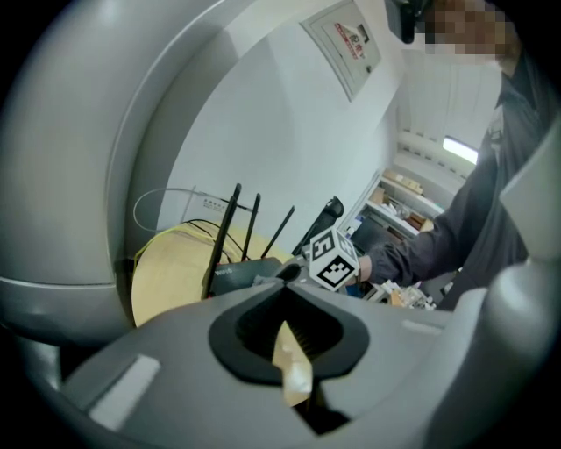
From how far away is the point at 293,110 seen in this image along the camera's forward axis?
17.06 inches

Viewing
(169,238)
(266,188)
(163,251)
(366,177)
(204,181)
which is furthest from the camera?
(366,177)

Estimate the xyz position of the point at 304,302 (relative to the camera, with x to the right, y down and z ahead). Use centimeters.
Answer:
(1.5, 5.3, 7.9)

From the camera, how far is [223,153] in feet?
1.336

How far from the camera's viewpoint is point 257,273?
31.8 cm

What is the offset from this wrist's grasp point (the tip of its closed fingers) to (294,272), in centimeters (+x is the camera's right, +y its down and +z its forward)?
(2.1, 5.5, 17.3)

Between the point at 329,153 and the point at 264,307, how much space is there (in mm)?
780

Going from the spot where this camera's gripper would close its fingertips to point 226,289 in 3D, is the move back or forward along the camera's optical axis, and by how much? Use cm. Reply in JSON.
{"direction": "forward", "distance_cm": 11.5}

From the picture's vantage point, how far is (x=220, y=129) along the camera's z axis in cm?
35.6

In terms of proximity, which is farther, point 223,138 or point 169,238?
point 223,138

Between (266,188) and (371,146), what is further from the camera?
(371,146)

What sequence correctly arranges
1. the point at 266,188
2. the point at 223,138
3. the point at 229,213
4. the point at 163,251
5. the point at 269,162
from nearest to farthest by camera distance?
the point at 229,213, the point at 163,251, the point at 223,138, the point at 269,162, the point at 266,188

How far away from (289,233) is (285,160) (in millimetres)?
473

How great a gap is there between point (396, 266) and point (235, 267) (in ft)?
1.185

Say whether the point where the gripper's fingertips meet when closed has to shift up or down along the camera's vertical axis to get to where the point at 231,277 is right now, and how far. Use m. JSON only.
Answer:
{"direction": "down", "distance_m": 0.061}

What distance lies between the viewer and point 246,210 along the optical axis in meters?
0.576

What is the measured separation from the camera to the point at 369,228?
150.5cm

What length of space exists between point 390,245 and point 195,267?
17.54 inches

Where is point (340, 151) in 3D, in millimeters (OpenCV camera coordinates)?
(349, -433, 696)

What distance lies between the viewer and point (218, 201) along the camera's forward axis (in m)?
0.488

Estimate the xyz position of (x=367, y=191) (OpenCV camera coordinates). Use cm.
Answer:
(121.5, -45.3, 166.1)

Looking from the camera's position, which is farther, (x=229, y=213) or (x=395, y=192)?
(x=395, y=192)

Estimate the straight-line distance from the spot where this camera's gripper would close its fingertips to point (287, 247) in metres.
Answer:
0.849

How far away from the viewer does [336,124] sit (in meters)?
0.566

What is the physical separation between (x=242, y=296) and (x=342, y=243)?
18.6 cm

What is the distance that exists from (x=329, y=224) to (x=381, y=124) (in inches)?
53.05

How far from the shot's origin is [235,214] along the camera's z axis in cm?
55.2
